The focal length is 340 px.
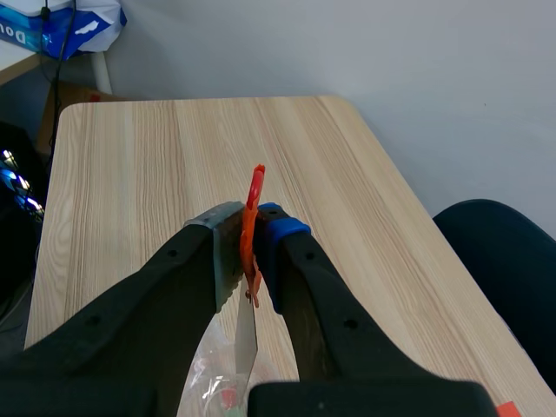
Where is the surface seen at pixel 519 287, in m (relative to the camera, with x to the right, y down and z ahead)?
(0.350, 0.120, 0.498)

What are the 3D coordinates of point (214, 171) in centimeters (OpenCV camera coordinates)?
(-11.8, -6.1, 58.3)

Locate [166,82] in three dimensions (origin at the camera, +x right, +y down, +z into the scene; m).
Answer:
(-0.307, -0.327, 0.890)

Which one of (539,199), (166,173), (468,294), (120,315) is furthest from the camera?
(539,199)

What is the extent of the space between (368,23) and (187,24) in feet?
1.31

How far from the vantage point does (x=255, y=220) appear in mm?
118

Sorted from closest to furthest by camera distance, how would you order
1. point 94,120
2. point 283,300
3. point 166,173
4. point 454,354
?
point 283,300 → point 454,354 → point 166,173 → point 94,120

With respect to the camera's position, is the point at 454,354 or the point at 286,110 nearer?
the point at 454,354

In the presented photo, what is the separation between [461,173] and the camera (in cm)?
82.1

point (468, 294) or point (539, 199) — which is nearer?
point (468, 294)

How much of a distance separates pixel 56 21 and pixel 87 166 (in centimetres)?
37.1

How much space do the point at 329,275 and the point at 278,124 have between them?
64.3 centimetres

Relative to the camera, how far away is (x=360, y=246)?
53.0cm

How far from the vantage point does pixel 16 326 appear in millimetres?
1144

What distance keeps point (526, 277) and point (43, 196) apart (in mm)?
1324

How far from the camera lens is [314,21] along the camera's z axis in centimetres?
68.9

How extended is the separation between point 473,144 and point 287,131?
0.43 meters

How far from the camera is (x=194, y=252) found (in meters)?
0.09

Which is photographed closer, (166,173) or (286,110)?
(166,173)

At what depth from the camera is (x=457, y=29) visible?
24.43 inches

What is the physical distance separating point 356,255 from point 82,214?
16.09 inches

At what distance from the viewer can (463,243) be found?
0.56 m

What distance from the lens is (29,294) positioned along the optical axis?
1.20 meters
